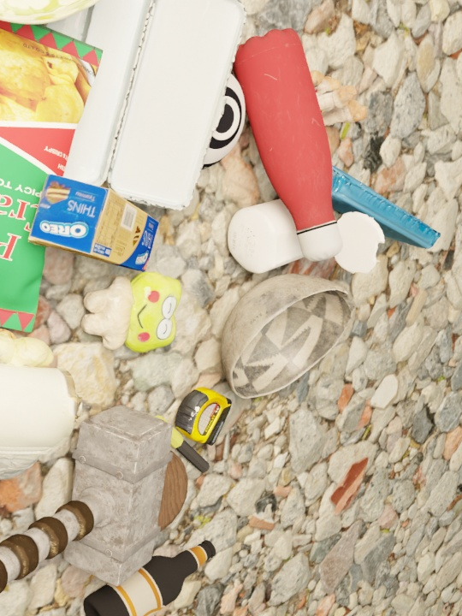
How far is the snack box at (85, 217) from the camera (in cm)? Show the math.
Opposite edges: (37, 206), (154, 237)
Actual size ≈ 10.8 cm
Size in pixels = √((154 - 37)² + (237 - 206)²) = 121 px
Focal length ≈ 790 px
Depth = focal length × actual size / size in pixels = 790 × 10.8 / 121 = 70.5 cm
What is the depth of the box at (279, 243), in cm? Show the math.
Opposite edges: (227, 236), (384, 236)
Actual size ≈ 17.7 cm
Size in pixels = 384 - 227 = 157 px
Depth = focal length × actual size / size in pixels = 790 × 17.7 / 157 = 89.1 cm
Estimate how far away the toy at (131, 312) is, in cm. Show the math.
Opposite edges: (84, 303), (179, 303)
Actual size ≈ 10.1 cm
Size in pixels = 179 - 84 = 95 px
Depth = focal length × actual size / size in pixels = 790 × 10.1 / 95 = 84.0 cm
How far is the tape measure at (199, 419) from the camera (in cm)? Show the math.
Opposite edges: (213, 390), (190, 439)
Actual size ≈ 6.6 cm
Size in pixels = √((213 - 190)² + (439 - 390)²) = 54 px
Depth = focal length × actual size / size in pixels = 790 × 6.6 / 54 = 96.6 cm
